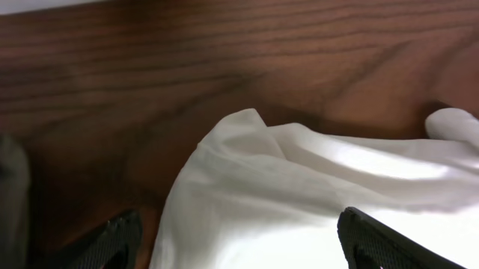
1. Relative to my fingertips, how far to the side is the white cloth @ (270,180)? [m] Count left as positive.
-0.016
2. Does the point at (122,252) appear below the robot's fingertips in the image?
yes
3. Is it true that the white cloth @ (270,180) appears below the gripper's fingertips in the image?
no
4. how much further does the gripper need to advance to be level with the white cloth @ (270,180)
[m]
0.033
